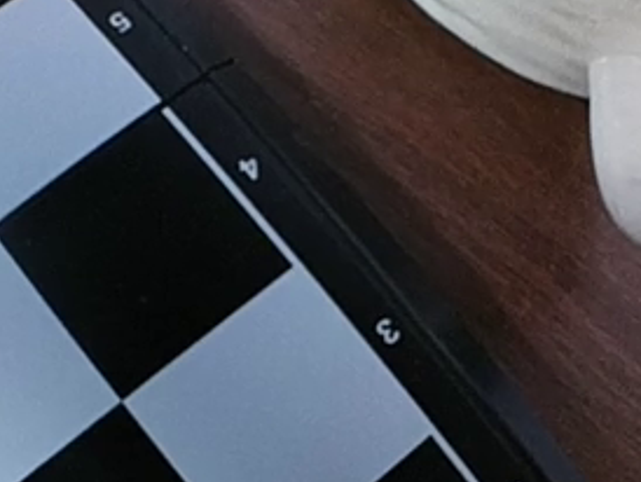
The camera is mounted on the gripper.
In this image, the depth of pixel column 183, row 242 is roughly 11 centimetres.
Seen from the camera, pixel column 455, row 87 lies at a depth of 15 centimetres.
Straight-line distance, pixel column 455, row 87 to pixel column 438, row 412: 6 centimetres.
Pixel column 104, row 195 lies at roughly 12 centimetres from the camera.
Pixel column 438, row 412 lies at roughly 11 centimetres from the camera.
